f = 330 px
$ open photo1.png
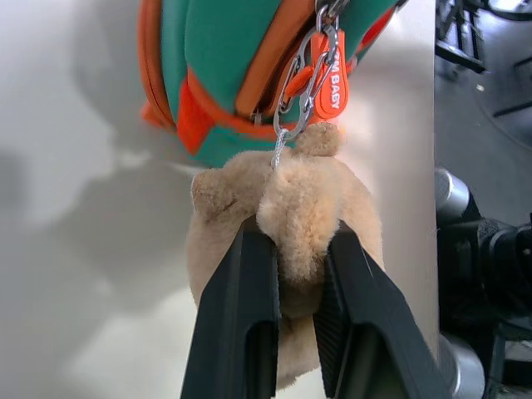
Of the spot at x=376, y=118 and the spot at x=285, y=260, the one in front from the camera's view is the spot at x=285, y=260.
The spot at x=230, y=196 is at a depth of 10 centimetres.
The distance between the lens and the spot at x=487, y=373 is 33 centimetres.
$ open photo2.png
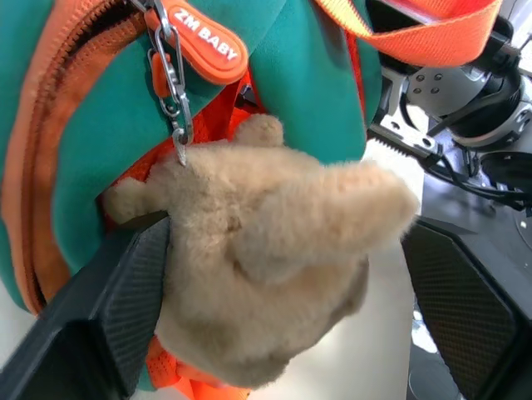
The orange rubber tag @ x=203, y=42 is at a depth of 8 centimetres.
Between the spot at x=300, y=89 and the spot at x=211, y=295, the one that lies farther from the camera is the spot at x=300, y=89.
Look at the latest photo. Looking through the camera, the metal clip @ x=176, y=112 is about 9 centimetres away.
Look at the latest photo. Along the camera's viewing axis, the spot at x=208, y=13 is 9 centimetres out.
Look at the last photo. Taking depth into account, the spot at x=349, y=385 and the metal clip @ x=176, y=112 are 24 centimetres apart.
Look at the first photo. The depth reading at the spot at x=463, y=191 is 41 centimetres.
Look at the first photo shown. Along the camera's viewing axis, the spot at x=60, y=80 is 24 centimetres out.
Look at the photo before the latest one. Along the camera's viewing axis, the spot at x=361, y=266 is 7 centimetres out.
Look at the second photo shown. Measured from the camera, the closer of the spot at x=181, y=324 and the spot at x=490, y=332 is the spot at x=490, y=332.
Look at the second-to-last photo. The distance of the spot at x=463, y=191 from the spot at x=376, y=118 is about 19 centimetres.
